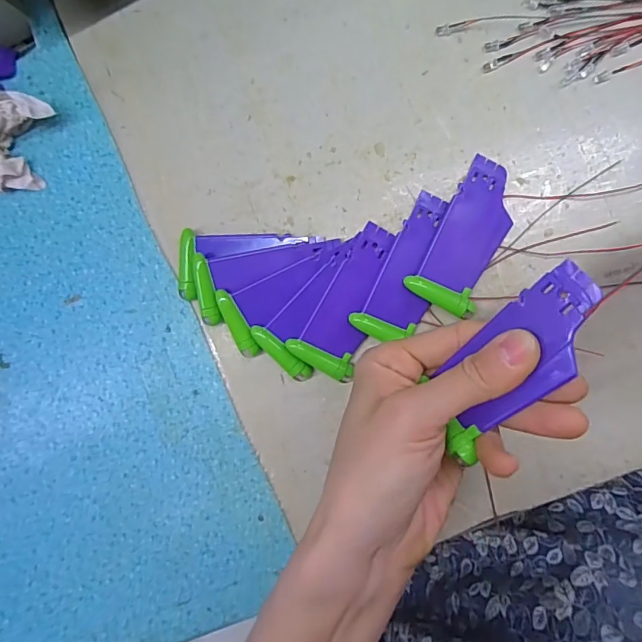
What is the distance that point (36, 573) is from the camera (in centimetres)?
34.8

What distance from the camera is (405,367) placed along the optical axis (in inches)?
8.50

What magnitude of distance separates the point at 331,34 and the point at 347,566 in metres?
0.291

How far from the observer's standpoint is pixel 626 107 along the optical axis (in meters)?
0.244

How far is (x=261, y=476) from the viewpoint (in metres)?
0.311

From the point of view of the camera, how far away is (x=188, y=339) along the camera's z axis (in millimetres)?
316

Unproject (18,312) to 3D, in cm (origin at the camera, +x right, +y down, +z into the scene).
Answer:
(-20.1, -0.9, 34.2)

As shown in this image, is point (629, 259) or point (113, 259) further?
point (113, 259)

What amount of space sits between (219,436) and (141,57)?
25.5 cm

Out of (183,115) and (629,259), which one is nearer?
(629,259)

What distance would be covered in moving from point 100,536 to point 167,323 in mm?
142

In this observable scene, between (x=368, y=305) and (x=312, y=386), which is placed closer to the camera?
(x=368, y=305)

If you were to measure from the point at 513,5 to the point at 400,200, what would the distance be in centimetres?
13.6

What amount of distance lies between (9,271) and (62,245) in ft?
0.136

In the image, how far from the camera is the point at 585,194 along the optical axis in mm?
255

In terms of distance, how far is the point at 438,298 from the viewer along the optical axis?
0.877 feet

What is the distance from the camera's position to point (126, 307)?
0.326 metres

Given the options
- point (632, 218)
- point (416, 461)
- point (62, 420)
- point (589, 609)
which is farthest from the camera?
point (62, 420)

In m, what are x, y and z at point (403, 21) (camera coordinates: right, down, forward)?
(0.052, -0.188, 0.272)

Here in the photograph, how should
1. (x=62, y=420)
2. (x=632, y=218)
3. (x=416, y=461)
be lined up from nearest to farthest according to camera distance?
(x=416, y=461), (x=632, y=218), (x=62, y=420)

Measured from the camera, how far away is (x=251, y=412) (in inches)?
12.23

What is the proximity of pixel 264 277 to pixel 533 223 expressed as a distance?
0.164 metres

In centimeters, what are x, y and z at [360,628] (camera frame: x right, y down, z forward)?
(1.8, 12.8, 21.7)
